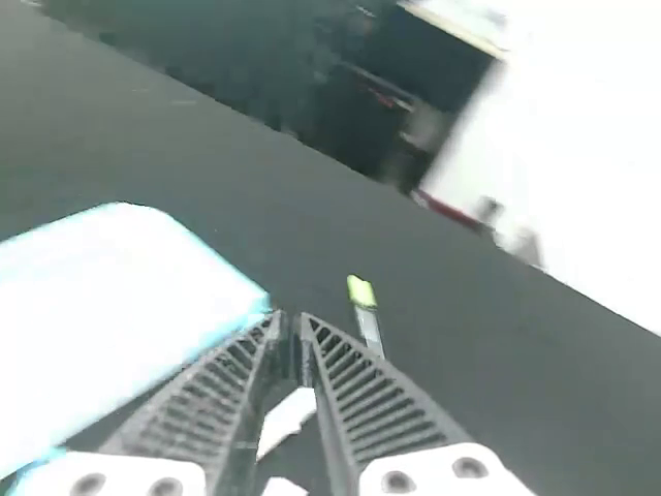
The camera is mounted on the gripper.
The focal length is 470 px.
(1) I'd like the distance from the camera to point (211,415). [cm]
Solution: 8.7 cm
(2) Work out how far point (537,322) is from the camera's viewpoint. [cm]
Solution: 41.1 cm
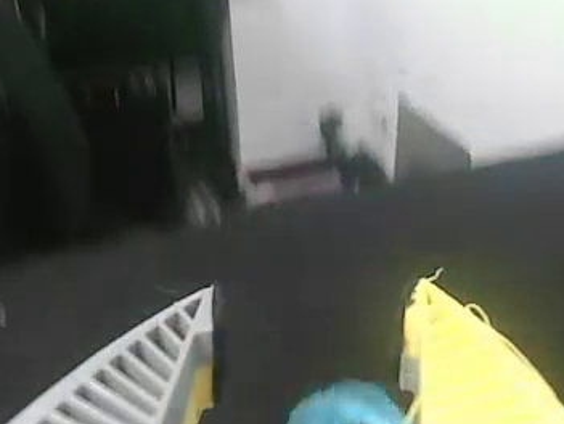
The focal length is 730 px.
(3) I'd like the distance from the camera to point (161,8). [cm]
Solution: 140.9 cm
(4) Work out how far point (519,273) is from the camera's viewpoint. [cm]
Solution: 48.6 cm
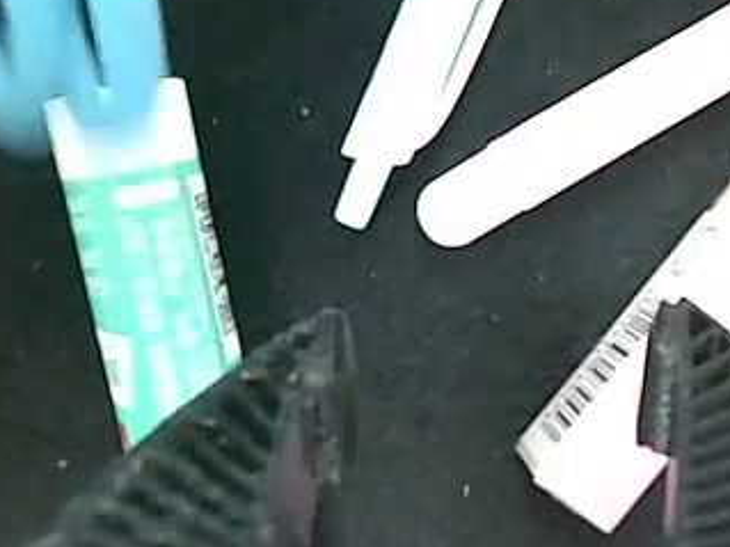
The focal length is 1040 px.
(5) I'd like the distance from the camera to point (26,145). [cm]
Solution: 16.3 cm
(6) Work out how far point (88,255) is from the camera's viewpoint. [cm]
Solution: 15.2 cm
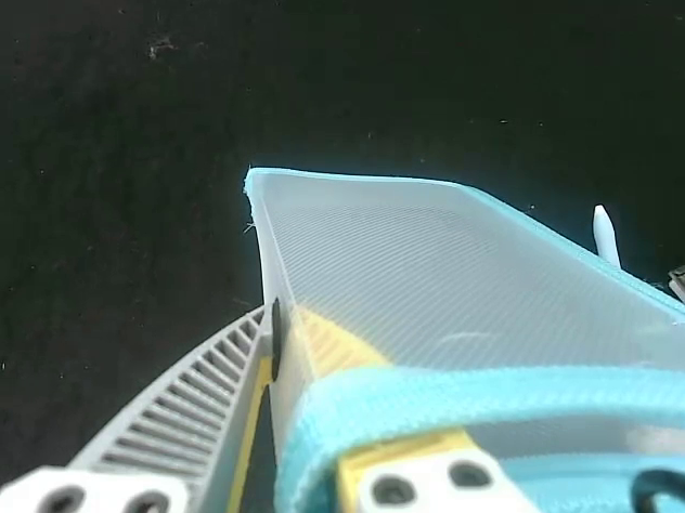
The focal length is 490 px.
(7) I'd like the distance from the camera to point (169,206). [cm]
Solution: 32.0 cm
(8) Work out how far point (34,267) is from the camera's viewpoint. [cm]
Solution: 30.7 cm
